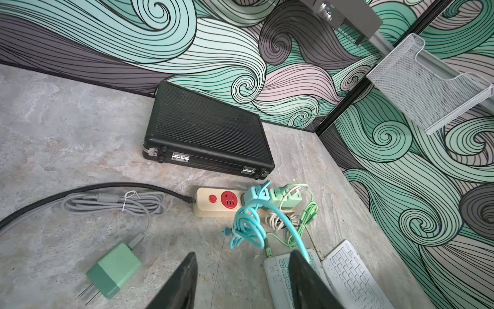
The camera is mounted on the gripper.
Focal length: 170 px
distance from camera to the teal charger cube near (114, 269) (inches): 9
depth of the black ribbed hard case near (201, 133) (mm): 384
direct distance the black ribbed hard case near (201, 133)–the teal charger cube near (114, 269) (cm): 26
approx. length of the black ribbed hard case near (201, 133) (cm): 29
